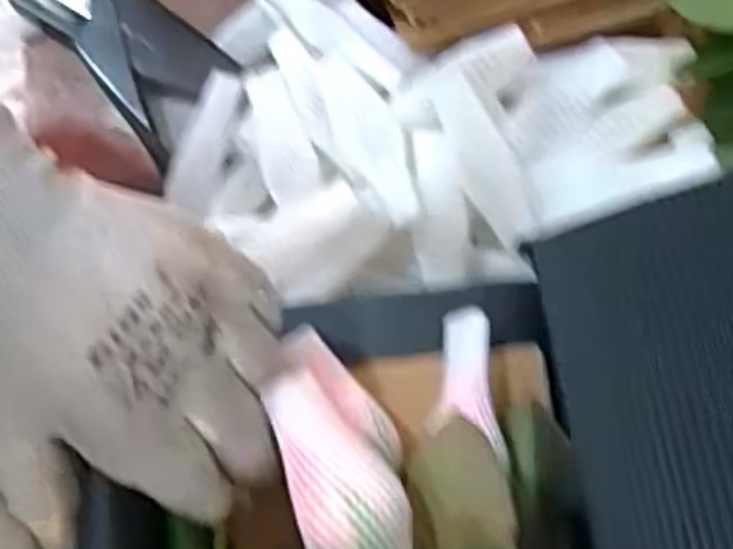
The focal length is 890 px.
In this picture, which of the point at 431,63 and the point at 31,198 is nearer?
the point at 31,198

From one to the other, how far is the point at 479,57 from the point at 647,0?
9.7 cm

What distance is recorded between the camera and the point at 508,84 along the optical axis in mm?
423

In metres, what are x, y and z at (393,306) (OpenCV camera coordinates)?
(0.011, 0.012, 0.368)

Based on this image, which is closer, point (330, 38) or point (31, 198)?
point (31, 198)

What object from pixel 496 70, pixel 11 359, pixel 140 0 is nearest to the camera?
pixel 11 359

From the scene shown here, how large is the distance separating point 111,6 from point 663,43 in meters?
0.296

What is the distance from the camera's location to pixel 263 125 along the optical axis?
447mm

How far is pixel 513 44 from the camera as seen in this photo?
413mm

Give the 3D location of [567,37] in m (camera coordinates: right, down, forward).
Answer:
(0.102, -0.121, 0.443)

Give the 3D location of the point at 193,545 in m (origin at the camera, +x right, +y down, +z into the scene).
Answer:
(-0.060, 0.093, 0.312)

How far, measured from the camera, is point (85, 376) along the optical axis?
0.814 feet

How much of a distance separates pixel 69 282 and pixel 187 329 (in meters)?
0.036

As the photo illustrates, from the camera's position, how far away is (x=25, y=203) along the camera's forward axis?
252mm

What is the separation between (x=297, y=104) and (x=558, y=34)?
13.7 cm

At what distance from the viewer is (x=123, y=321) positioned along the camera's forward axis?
253 millimetres

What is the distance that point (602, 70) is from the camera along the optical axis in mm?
434

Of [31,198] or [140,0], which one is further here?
[140,0]

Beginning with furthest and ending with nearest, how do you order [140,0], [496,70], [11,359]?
[140,0] > [496,70] > [11,359]

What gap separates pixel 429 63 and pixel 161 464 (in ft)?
0.802

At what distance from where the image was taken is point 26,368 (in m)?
0.249

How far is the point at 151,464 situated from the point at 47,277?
63 mm

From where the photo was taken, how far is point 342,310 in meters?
0.370
